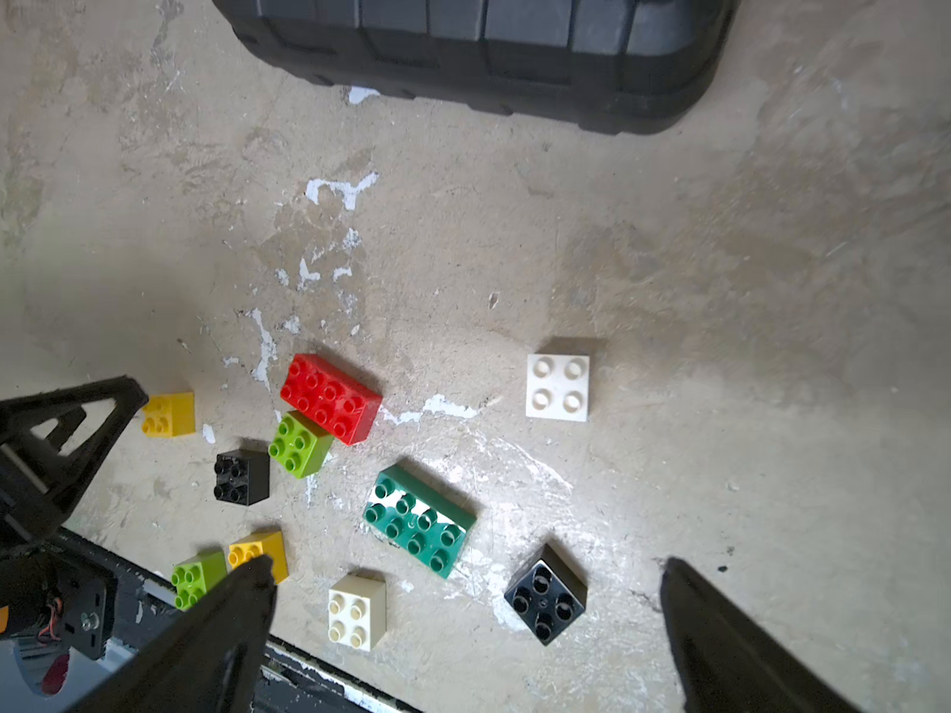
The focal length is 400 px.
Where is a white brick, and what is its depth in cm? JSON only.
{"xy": [559, 387], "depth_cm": 21.1}
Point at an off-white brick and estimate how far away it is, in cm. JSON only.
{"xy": [356, 611], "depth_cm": 25.3}
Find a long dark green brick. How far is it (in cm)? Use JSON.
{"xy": [418, 520], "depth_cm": 23.5}
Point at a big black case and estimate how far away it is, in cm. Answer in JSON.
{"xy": [477, 56], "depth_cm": 18.4}
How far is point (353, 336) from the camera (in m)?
0.278
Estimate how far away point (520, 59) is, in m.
0.178
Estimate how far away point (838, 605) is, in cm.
18.6
